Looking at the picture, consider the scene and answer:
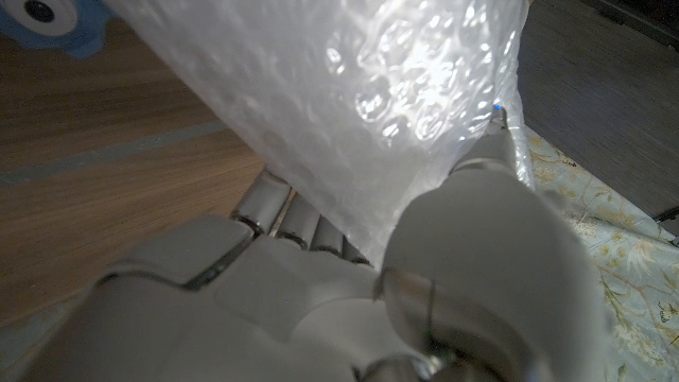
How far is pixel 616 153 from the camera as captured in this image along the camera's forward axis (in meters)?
1.34

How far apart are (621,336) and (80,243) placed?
3.526 feet

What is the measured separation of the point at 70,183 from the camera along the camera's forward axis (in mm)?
284

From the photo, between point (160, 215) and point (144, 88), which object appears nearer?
point (144, 88)

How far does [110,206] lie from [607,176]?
2148 millimetres

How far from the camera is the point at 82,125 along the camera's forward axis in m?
0.25

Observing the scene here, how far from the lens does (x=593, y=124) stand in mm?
1403

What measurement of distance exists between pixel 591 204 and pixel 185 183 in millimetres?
1109

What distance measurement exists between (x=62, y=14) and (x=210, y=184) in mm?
269

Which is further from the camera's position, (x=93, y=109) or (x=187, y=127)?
(x=187, y=127)

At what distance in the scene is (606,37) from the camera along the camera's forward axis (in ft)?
4.36

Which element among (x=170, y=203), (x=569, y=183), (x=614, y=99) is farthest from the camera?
(x=614, y=99)

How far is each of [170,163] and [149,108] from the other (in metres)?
0.09

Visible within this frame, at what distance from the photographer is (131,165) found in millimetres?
311

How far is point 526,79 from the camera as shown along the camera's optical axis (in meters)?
1.57

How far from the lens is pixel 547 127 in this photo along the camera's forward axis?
5.070 feet

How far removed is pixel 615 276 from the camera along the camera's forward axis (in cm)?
61.5

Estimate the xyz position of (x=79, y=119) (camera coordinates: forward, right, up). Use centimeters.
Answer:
(24.8, -27.8, 7.8)

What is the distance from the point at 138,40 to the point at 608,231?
1061mm

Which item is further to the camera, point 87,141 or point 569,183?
point 569,183

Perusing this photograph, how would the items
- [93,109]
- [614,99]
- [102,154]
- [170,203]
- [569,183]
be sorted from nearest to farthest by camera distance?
1. [93,109]
2. [102,154]
3. [170,203]
4. [569,183]
5. [614,99]

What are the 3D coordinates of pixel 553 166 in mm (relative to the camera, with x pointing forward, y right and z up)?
(830, 738, 109)

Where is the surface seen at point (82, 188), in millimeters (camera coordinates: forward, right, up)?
(296, -328, 13)
